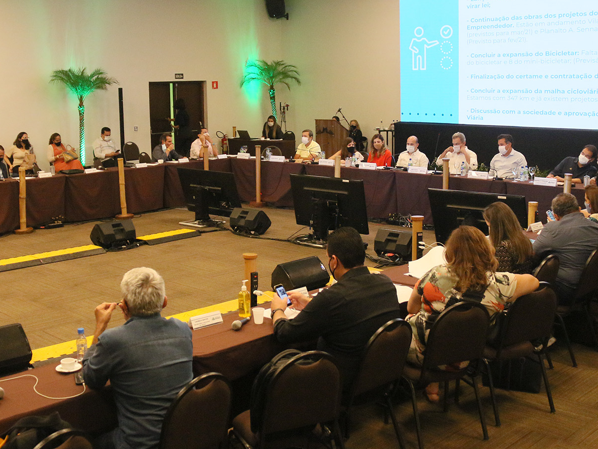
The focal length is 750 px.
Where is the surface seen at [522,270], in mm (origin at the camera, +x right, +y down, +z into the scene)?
(1433, 295, 4844)

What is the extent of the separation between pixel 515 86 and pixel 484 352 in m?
9.25

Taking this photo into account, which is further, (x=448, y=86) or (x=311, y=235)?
(x=448, y=86)

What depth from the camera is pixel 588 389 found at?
15.4 ft

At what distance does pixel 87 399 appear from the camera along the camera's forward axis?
308cm

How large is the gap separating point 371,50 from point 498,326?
12100mm

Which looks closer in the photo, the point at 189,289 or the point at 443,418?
the point at 443,418

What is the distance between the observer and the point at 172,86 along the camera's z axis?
15.6 metres

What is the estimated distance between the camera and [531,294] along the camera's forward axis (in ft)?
13.8

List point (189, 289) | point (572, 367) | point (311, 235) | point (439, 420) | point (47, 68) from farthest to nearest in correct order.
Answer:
point (47, 68) → point (311, 235) → point (189, 289) → point (572, 367) → point (439, 420)

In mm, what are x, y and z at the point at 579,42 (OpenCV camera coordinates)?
(4328, -2795, 11743)

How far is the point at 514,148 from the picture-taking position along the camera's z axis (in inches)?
503

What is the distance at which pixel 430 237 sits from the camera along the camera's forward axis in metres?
9.30

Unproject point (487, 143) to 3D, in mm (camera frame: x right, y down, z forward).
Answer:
(3332, -1419, 13366)

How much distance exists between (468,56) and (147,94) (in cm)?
626

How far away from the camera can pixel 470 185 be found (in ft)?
30.3

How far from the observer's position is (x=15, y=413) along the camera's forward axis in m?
2.89

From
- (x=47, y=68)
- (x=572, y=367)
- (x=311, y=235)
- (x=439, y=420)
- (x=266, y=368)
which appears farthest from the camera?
(x=47, y=68)

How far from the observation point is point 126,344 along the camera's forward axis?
290 centimetres

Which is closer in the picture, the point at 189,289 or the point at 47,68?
the point at 189,289

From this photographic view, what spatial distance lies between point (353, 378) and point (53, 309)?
3.85m

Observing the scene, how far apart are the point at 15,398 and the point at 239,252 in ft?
18.5

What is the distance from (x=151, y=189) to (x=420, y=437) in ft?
26.7
